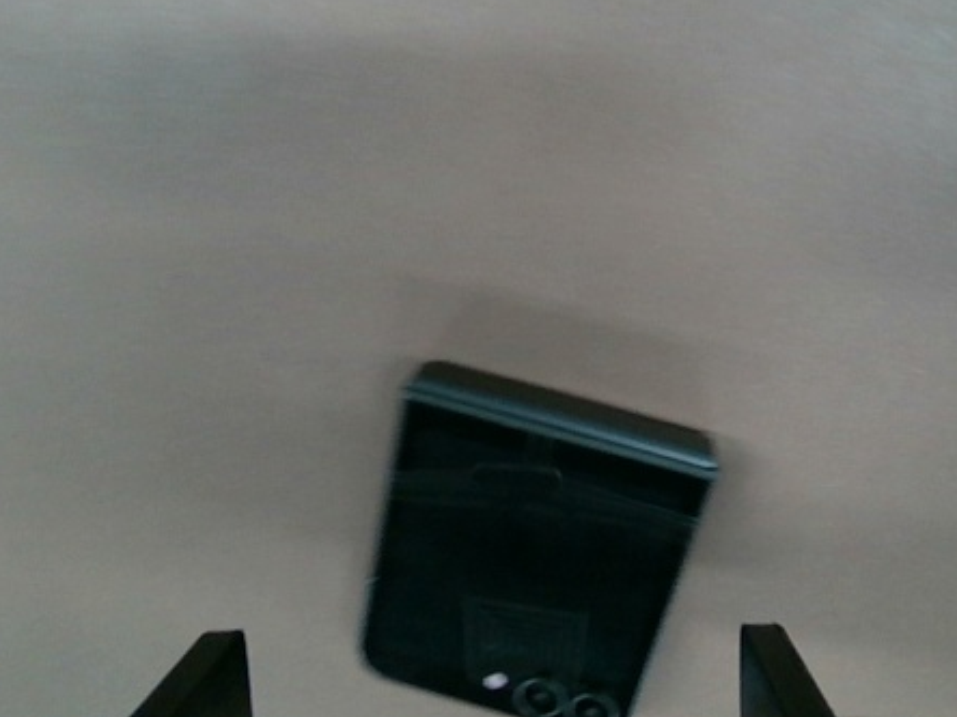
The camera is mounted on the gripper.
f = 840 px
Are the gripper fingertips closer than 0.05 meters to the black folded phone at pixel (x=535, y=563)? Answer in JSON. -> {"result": true}
